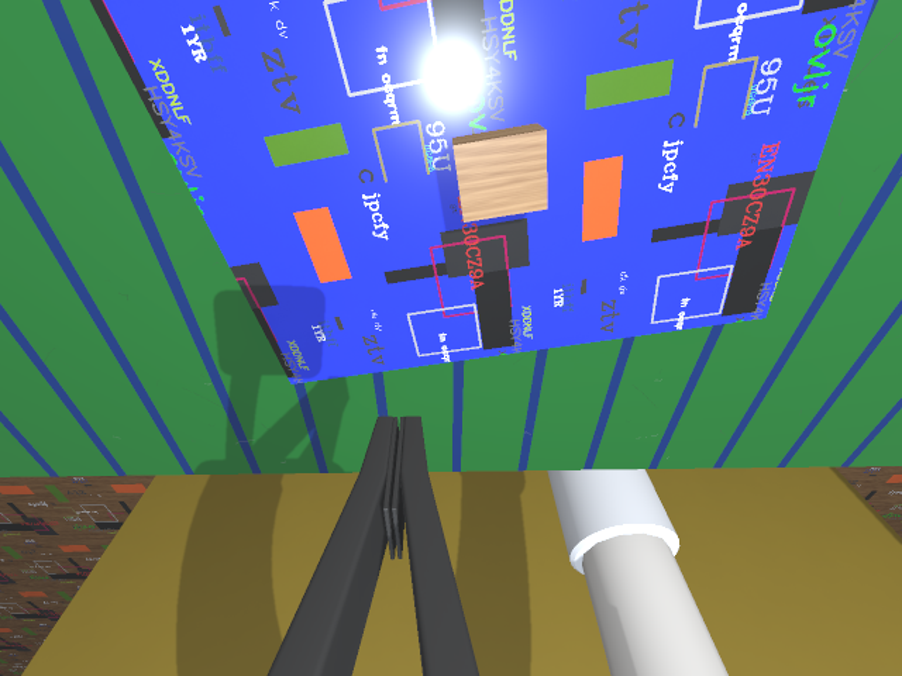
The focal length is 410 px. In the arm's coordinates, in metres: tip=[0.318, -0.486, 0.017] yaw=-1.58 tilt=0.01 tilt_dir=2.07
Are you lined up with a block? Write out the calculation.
Block: at (502, 172)
Where the gripper would land: (418, 276)
Offset right in the image ≈ 0.033 m
Offset up in the image ≈ 0.049 m
Image right, in the arm's axes = (cos(yaw), sin(yaw)) = (cos(-1.58), sin(-1.58)) = (-0.009, -1.000)
Image up, in the arm's axes = (-sin(yaw), cos(yaw)) = (1.000, -0.009)
Move = offset right × image right + offset up × image up = 0.033 × (-0.009, -1.000) + 0.049 × (1.000, -0.009) = (0.049, -0.033) m
Target = tip + move = (0.318, -0.486) + (0.049, -0.033) = (0.367, -0.519) m
Distance to move = √(0.049² + (-0.033)²) = 0.059 m
Lined up (within 0.02 m)? 0.059 ≥ 0.02, so no
